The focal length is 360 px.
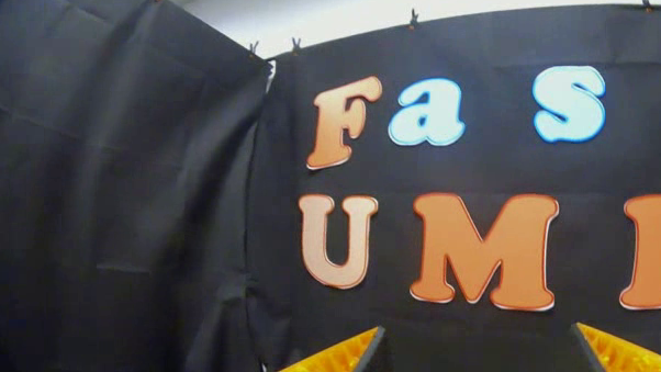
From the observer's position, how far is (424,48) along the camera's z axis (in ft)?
3.55

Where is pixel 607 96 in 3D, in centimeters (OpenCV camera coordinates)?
(66.5, -27.2, 67.2)

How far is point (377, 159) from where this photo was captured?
108.0 centimetres

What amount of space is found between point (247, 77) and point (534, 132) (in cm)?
121.8

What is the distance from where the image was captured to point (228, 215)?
1.34 meters

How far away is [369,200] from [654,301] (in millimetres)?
829

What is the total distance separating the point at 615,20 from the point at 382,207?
0.95 m

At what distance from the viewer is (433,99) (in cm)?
100.1

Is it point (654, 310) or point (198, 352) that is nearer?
point (654, 310)

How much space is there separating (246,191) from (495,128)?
96.7cm

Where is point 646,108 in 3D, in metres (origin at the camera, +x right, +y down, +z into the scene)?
(0.737, -0.231, 0.601)

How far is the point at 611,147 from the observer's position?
2.131 feet

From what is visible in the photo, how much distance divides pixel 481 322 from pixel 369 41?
1145 millimetres

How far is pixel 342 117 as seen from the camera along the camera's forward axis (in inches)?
47.92

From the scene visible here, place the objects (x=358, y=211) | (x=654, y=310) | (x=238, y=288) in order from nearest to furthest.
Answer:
(x=654, y=310), (x=358, y=211), (x=238, y=288)

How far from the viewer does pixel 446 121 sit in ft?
3.14

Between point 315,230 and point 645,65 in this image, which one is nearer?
point 645,65

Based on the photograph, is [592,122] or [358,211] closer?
[592,122]

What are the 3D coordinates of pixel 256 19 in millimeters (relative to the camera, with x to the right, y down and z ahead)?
(-622, -1260, 2225)

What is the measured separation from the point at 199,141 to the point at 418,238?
0.90 m

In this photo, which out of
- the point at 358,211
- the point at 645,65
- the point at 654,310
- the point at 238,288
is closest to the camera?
the point at 654,310

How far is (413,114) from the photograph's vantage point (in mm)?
1033

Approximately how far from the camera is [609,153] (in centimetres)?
64.9
